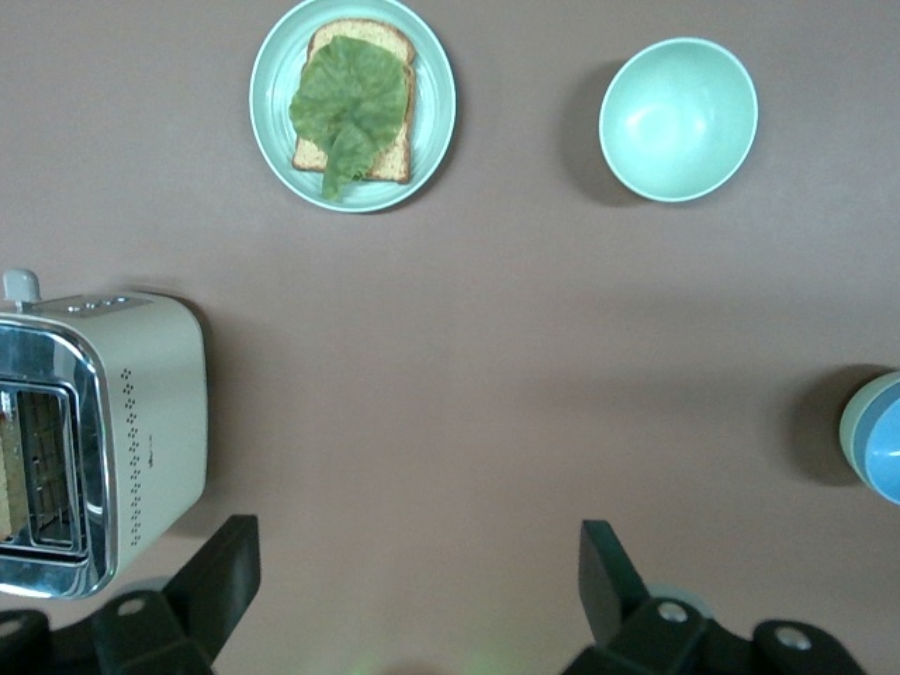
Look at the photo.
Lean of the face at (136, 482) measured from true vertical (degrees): 1
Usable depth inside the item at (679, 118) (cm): 3.8
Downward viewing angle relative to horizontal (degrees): 78
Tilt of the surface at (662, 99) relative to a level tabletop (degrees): 19
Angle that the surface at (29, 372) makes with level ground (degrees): 4
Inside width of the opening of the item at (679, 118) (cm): 12.6
